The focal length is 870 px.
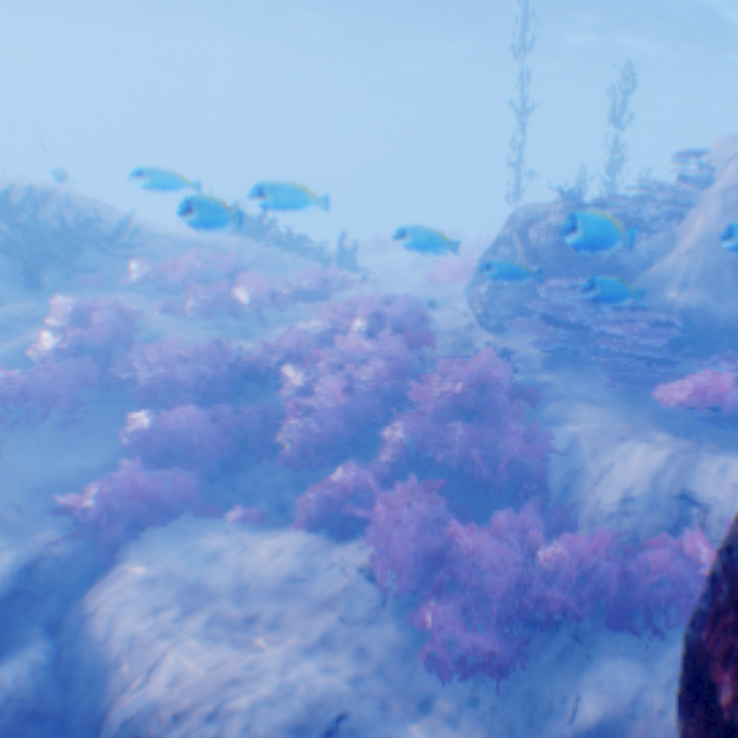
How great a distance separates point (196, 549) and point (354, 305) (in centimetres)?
641

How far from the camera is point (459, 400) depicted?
444 inches

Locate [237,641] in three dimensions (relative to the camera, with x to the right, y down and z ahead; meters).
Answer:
(-1.23, 2.76, 9.08)

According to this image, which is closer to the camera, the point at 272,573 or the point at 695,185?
the point at 272,573

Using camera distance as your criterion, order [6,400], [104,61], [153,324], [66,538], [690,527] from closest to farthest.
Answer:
1. [690,527]
2. [66,538]
3. [6,400]
4. [153,324]
5. [104,61]

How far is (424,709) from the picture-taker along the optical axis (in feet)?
27.4

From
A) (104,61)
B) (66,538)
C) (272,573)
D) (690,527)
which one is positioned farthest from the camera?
(104,61)

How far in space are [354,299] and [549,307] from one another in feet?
14.7

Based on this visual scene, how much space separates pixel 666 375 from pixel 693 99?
52.7m

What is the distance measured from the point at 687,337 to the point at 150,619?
761 cm

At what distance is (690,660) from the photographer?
2939 millimetres

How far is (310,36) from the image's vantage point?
55002 mm

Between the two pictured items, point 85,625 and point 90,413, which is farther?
point 90,413

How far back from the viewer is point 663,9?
116ft

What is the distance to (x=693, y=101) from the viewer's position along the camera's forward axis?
5878 cm

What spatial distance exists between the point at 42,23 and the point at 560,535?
6585 cm

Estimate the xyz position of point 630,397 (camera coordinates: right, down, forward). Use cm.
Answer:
(369, 41, 1163)

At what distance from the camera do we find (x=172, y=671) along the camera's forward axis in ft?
27.9

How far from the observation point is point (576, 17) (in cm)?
3917

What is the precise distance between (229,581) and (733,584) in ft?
26.5

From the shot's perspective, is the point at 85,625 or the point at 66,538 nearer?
the point at 85,625

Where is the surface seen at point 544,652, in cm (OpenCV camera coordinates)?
(185, 294, 870)

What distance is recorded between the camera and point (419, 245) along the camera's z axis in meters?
9.97
